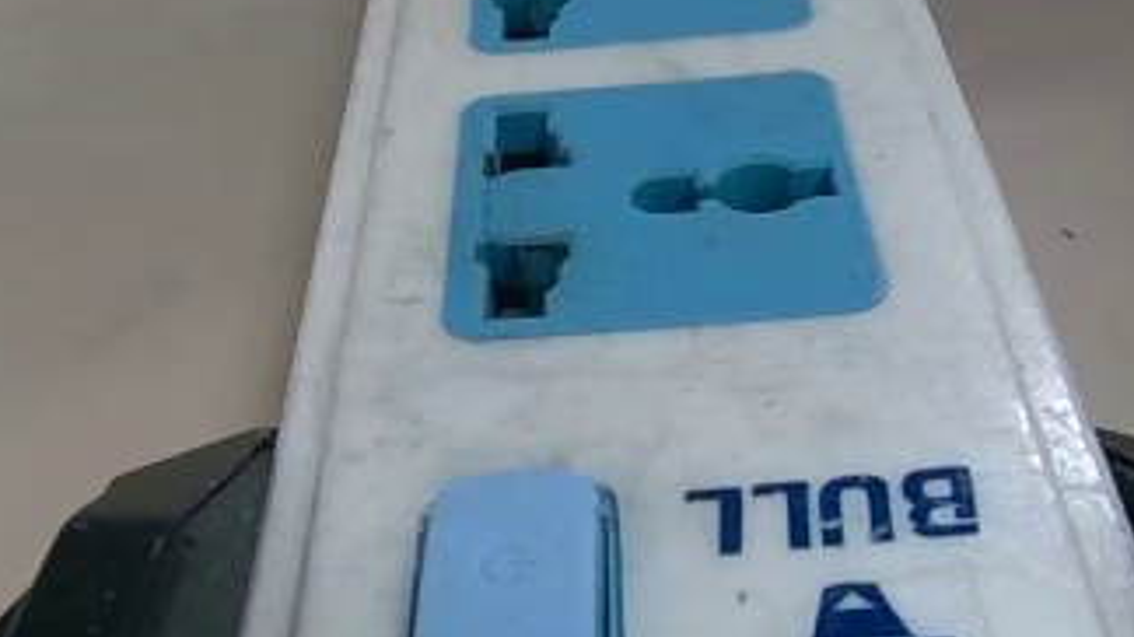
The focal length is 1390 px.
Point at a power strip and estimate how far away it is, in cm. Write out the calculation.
Position in the image: (677, 330)
Edge pixels: (247, 624), (1048, 327)
Apparent size = √((1048 − 247)² + (624 − 327)²) = 854 px
True size ≈ 5.7 cm
Depth = focal length × true size / apparent size = 1390 × 5.7 / 854 = 9.3 cm
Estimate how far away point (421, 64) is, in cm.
13.2
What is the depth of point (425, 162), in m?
0.12
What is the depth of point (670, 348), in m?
0.10
